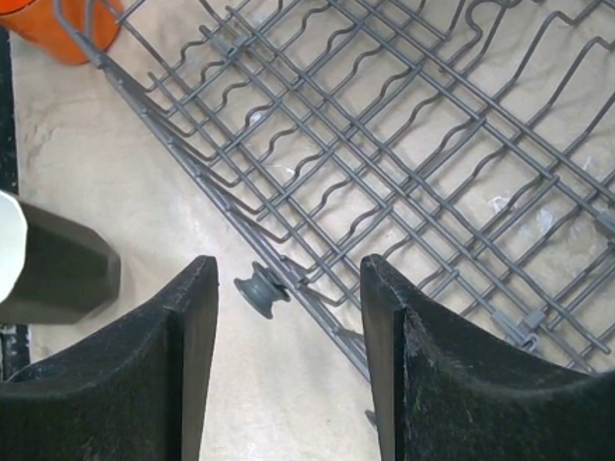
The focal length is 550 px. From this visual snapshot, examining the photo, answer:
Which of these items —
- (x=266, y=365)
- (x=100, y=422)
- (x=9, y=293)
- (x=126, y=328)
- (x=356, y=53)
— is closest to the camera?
(x=100, y=422)

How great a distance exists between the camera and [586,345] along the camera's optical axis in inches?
12.62

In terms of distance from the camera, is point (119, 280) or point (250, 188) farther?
point (119, 280)

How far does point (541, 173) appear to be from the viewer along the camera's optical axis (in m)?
0.343

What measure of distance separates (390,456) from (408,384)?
0.026 metres

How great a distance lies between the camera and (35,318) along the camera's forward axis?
1.150 ft

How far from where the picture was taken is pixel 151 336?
0.293ft

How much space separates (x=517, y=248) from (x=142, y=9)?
372mm

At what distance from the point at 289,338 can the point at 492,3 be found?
0.901 ft

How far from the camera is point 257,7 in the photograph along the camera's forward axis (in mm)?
440

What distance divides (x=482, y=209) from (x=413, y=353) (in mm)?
288

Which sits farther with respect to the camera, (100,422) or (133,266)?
(133,266)

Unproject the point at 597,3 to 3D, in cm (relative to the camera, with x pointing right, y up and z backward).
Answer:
(19.3, 15.1, -36.2)

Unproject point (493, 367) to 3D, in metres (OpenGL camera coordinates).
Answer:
(0.025, -0.018, -0.075)

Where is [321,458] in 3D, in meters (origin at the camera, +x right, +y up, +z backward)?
(0.009, -0.143, -0.350)

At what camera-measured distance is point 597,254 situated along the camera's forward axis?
12.98 inches

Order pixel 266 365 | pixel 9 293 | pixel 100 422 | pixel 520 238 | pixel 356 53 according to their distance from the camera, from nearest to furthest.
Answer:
1. pixel 100 422
2. pixel 9 293
3. pixel 520 238
4. pixel 266 365
5. pixel 356 53

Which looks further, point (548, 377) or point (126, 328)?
point (126, 328)

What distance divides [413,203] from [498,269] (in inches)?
2.62

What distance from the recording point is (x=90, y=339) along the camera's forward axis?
0.298 ft

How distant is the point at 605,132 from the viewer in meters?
0.344

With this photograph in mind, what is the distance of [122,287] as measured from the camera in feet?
1.377

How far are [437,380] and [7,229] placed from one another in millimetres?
328
